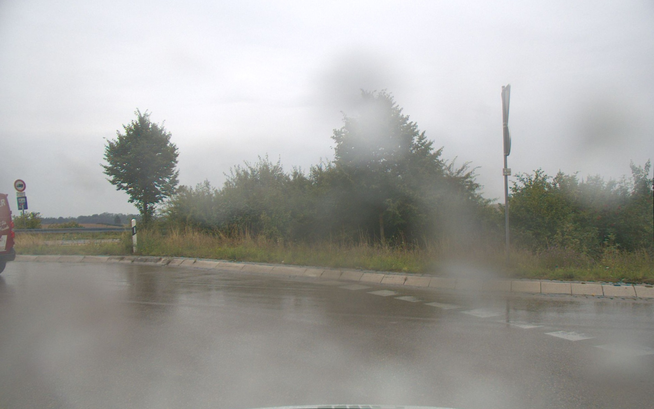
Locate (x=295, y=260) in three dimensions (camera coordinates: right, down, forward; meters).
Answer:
(-0.95, 1.46, 14.16)

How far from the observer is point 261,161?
2580cm

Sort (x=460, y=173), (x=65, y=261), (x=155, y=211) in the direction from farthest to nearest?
(x=155, y=211) → (x=460, y=173) → (x=65, y=261)

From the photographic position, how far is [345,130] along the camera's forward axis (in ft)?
59.6

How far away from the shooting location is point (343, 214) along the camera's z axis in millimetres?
20447

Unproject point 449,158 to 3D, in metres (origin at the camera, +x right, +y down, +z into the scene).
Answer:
(4.87, -1.67, 22.89)

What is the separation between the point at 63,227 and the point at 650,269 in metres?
40.6

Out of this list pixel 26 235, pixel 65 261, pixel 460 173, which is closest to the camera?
pixel 26 235

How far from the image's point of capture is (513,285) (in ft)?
33.0

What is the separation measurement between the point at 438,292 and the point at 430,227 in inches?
320

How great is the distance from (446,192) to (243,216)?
8.24 meters

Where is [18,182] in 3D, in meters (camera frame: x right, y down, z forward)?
(-15.51, -0.88, 27.21)

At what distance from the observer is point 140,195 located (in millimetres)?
27191

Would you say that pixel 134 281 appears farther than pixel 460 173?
No

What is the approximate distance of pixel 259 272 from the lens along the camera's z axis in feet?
43.2

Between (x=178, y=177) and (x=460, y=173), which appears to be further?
(x=178, y=177)

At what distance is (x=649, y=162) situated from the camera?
26126mm

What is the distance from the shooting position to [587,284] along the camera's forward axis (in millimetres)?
9721

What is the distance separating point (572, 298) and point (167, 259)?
10.9 m

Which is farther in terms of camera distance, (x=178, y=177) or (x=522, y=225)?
(x=178, y=177)

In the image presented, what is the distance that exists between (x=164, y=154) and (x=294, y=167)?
6494 mm

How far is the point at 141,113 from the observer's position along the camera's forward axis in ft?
88.1

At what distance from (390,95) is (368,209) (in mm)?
4042
